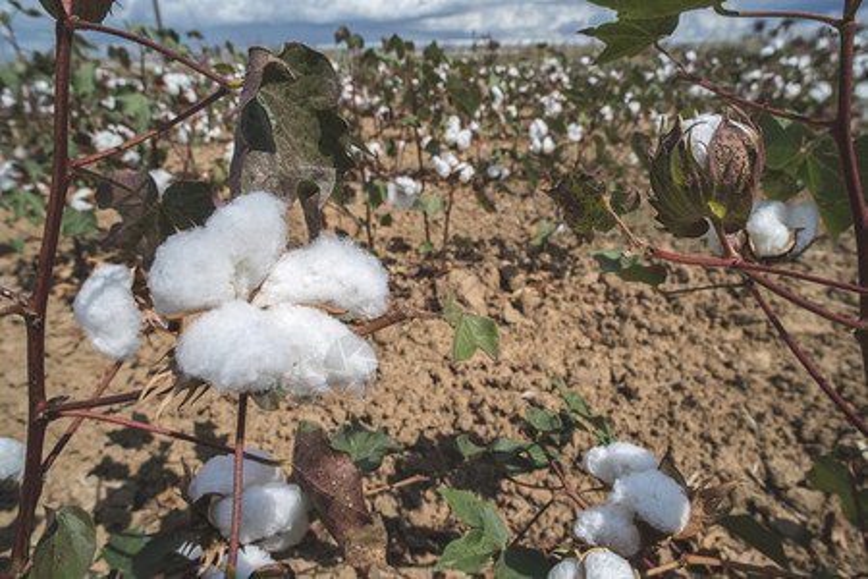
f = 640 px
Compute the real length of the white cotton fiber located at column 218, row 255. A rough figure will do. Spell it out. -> forty-six millimetres
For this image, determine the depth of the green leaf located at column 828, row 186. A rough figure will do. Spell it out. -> three hundred forty-five millimetres
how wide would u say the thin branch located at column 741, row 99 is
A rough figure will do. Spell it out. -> three millimetres
